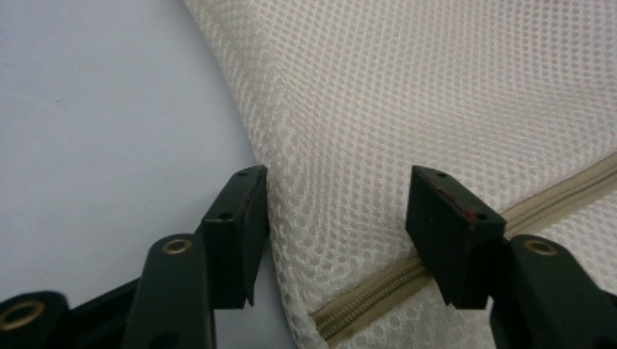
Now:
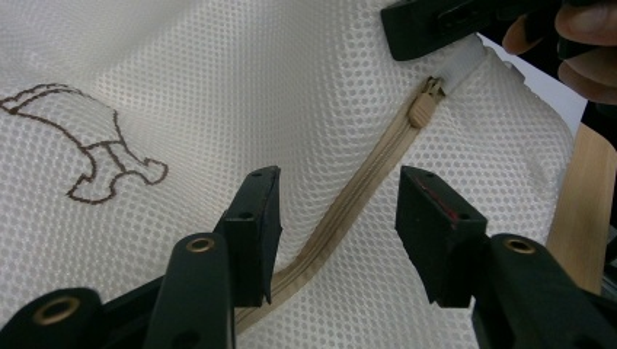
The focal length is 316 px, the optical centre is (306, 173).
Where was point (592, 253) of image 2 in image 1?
out of view
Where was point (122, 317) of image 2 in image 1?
on the gripper
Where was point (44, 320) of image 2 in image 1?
on the gripper
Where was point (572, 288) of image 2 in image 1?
on the gripper
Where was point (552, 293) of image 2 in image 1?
on the gripper
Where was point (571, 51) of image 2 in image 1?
out of view
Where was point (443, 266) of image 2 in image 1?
on the gripper
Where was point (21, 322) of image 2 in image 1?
on the gripper
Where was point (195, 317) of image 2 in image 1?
on the gripper
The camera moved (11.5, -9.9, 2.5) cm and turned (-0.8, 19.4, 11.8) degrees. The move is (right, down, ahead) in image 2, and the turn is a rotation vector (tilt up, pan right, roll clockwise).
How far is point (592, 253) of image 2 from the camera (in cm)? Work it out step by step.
Match in image 1: out of view, so can't triangulate
Estimated depth ≈ 24.1 cm
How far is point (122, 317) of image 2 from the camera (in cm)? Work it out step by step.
Match in image 1: it moves with the camera, so can't triangulate
Estimated depth ≈ 6.0 cm
